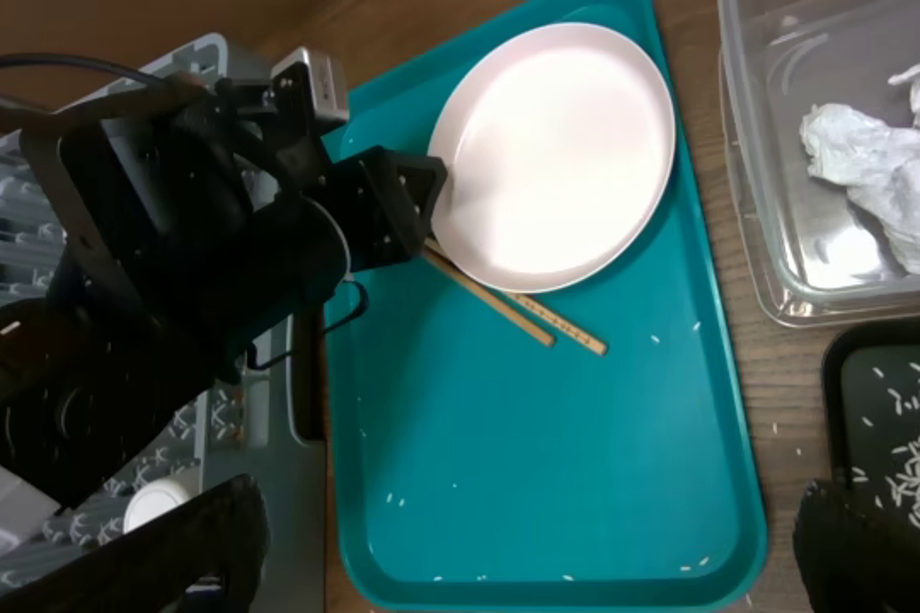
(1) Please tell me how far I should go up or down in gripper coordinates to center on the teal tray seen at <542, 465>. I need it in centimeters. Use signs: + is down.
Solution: 17.7
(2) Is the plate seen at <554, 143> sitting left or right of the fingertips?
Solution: right
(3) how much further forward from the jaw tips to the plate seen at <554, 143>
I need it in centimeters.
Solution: 32.9
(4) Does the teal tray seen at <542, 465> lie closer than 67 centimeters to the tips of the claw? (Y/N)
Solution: Y
